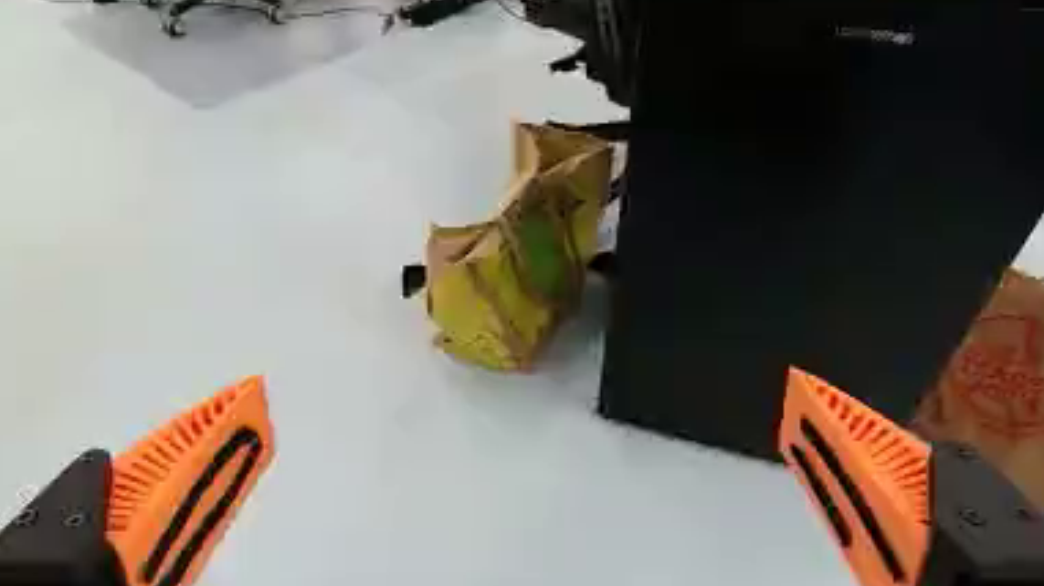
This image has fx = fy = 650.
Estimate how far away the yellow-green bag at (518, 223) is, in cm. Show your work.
Actual size ≈ 48.2 cm
Edges: (471, 359), (553, 126)
Apparent size = √((553 - 471)² + (359 - 126)²) = 247 px
Distance from the camera = focal length · actual size / apparent size = 650 · 48.2 / 247 = 126.8 cm
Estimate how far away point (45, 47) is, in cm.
237.2
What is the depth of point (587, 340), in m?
1.29
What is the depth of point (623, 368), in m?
1.05
